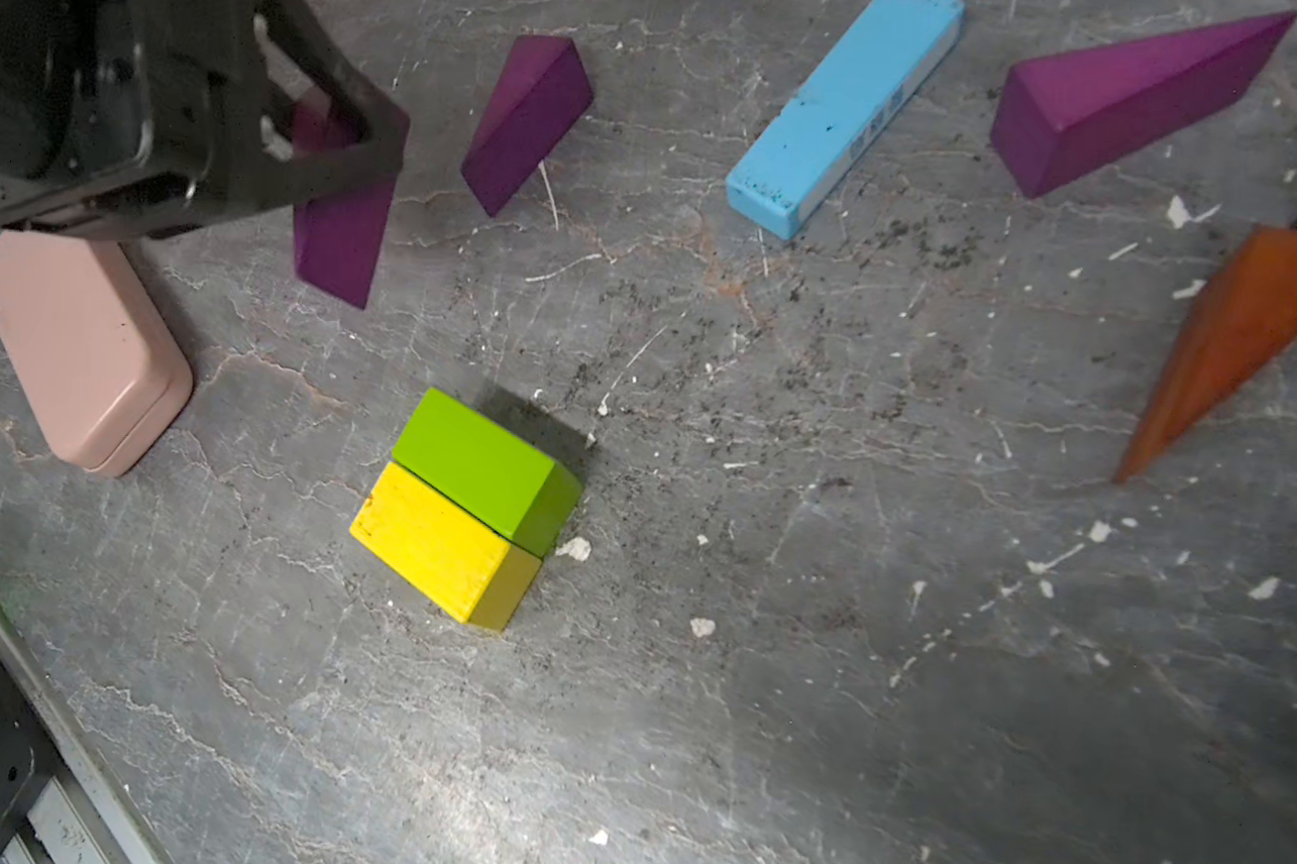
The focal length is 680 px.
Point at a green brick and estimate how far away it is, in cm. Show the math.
Location: (496, 473)
Endpoints: (408, 424), (564, 520)
Apparent size = √((564 - 408)² + (520 - 424)²) = 183 px
Actual size ≈ 6.5 cm
Depth = focal length × actual size / apparent size = 680 × 6.5 / 183 = 24.2 cm
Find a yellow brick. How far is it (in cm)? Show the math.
Location: (469, 570)
Endpoints: (365, 500), (517, 602)
Apparent size = √((517 - 365)² + (602 - 500)²) = 183 px
Actual size ≈ 6.5 cm
Depth = focal length × actual size / apparent size = 680 × 6.5 / 183 = 24.2 cm
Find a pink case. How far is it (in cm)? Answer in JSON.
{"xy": [99, 360], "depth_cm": 31.8}
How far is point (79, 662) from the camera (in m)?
0.32
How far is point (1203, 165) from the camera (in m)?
0.20
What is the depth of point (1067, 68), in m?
0.19
